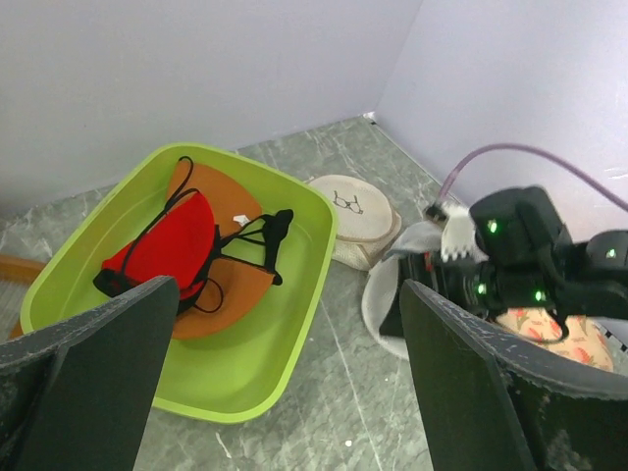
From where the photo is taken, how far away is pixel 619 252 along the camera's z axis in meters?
0.371

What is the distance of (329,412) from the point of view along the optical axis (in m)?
0.494

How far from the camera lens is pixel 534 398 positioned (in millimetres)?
65

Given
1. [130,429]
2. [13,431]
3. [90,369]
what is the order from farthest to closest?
[130,429], [90,369], [13,431]

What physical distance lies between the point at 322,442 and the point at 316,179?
0.406 metres

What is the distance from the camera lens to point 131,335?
11.1cm

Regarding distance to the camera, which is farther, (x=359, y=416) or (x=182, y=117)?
(x=182, y=117)

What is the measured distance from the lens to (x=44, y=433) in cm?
7.4

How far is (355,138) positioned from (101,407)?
81.8 centimetres

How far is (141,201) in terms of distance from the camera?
0.570m

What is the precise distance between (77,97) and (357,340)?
46.7 centimetres

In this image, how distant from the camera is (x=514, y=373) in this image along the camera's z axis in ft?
0.237

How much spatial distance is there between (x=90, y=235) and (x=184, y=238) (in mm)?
106

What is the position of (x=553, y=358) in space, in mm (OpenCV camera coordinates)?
(47, 24, 83)

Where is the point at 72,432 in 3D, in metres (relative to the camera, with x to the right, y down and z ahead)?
(-0.049, 0.039, 0.083)

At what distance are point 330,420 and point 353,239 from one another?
0.256m

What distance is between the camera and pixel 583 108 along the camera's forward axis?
0.663m

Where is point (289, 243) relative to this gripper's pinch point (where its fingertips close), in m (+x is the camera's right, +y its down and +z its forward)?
(-0.027, -0.006, 0.479)

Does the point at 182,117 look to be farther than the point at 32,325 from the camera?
Yes

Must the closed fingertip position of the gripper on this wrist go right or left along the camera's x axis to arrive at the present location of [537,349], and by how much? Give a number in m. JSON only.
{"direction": "right", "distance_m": 0.056}

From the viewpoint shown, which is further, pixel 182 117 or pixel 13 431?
pixel 182 117

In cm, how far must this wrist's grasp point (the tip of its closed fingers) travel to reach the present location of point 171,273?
36.8

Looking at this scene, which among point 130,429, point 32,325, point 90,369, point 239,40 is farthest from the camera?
point 239,40

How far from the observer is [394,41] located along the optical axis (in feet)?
2.715

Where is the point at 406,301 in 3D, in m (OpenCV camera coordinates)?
(0.031, 0.022, 0.142)

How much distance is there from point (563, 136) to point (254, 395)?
62.9cm

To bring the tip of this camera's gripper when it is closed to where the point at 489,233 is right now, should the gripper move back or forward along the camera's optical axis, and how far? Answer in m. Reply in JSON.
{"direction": "forward", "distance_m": 0.269}
